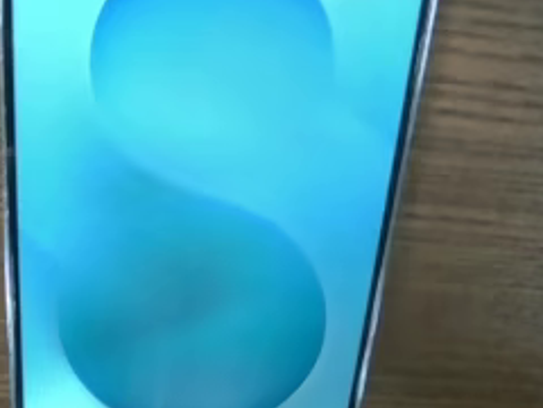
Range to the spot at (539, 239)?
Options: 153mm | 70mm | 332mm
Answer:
153mm
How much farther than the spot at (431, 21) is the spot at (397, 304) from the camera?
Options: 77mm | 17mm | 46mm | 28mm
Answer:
28mm
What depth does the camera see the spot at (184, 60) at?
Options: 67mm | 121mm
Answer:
121mm
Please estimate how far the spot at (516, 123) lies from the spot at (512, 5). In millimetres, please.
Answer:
22mm.
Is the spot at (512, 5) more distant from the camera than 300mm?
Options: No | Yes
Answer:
No
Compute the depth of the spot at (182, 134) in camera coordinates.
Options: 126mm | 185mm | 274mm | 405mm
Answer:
126mm
